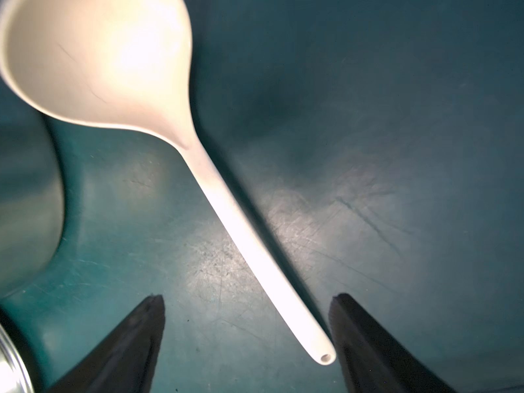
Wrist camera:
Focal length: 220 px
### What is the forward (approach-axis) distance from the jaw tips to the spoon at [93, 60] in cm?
7.0 centimetres

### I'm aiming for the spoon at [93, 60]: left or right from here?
left

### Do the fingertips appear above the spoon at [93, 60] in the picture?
no

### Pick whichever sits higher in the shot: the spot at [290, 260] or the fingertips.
the spot at [290, 260]

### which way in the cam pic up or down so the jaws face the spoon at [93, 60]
up

